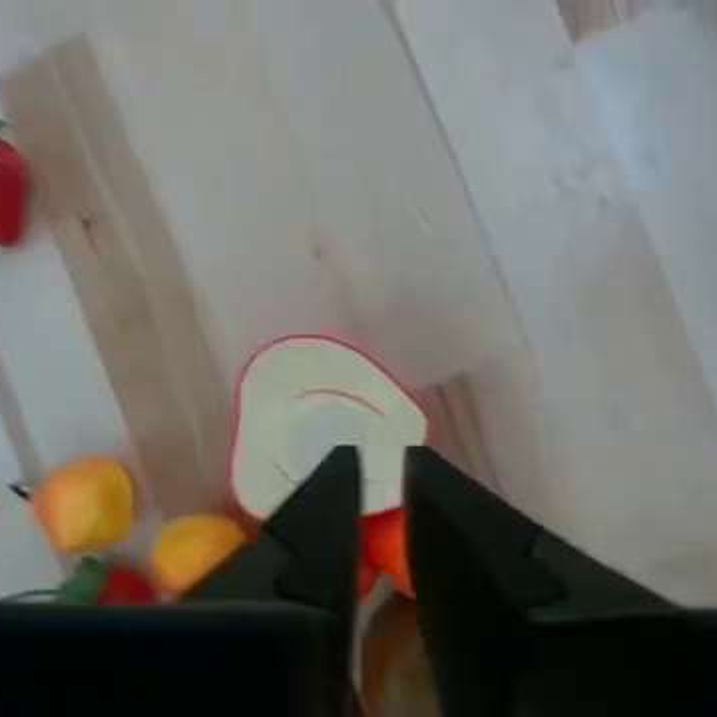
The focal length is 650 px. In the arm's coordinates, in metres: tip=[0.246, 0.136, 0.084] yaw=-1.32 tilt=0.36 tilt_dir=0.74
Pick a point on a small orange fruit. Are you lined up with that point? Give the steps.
Small orange fruit: pixel (84, 496)
Where the gripper would land: (408, 416)
Gap right in the picture ≈ -0.100 m
Gap up in the picture ≈ -0.027 m
Picture right, in the arm's axes = (cos(yaw), sin(yaw)) = (cos(-1.32), sin(-1.32)) = (0.248, -0.969)
Picture up, in the arm's axes = (-sin(yaw), cos(yaw)) = (0.969, 0.248)
Move = gap right × picture right + gap up × picture up = -0.100 × (0.248, -0.969) + (-0.027) × (0.969, 0.248) = (-0.051, 0.090) m
Target = tip + move = (0.246, 0.136) + (-0.051, 0.090) = (0.195, 0.226) m
Length of the move = √((-0.051)² + 0.090²) = 0.103 m
Lined up (within 0.02 m)? 0.103 ≥ 0.02, so no
